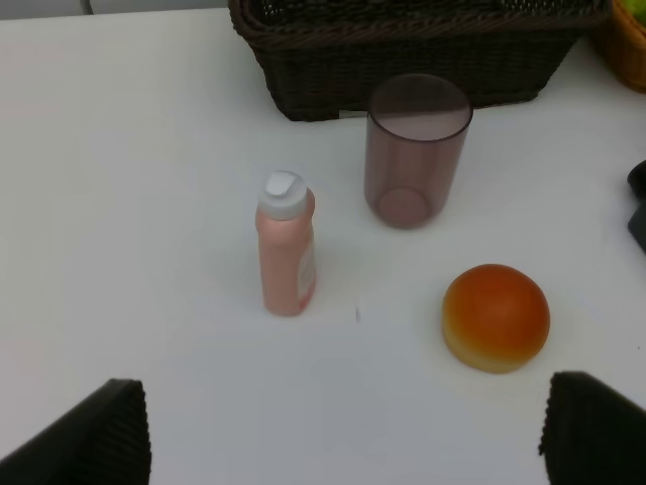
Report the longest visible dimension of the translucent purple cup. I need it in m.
0.112
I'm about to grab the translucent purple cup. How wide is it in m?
0.063
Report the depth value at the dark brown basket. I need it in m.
0.483
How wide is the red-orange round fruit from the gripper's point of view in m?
0.065
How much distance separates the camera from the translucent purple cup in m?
0.385
